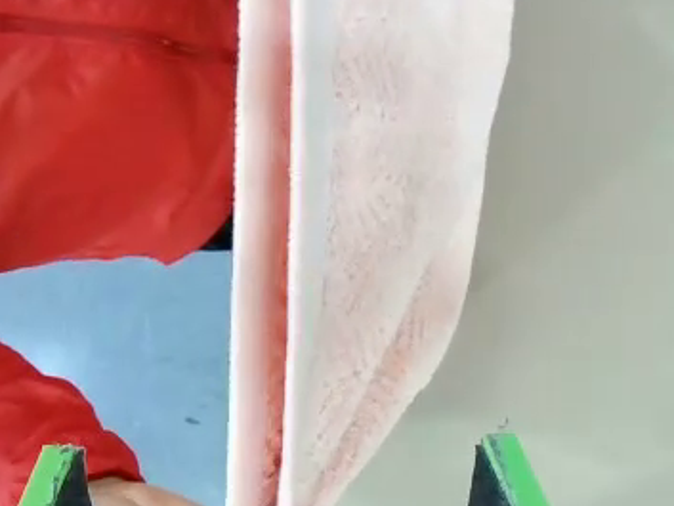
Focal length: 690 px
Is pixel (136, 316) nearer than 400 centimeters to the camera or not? yes
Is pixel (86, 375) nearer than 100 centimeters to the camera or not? no
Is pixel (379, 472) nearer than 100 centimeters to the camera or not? yes
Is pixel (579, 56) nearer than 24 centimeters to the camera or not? no
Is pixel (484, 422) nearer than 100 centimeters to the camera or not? yes
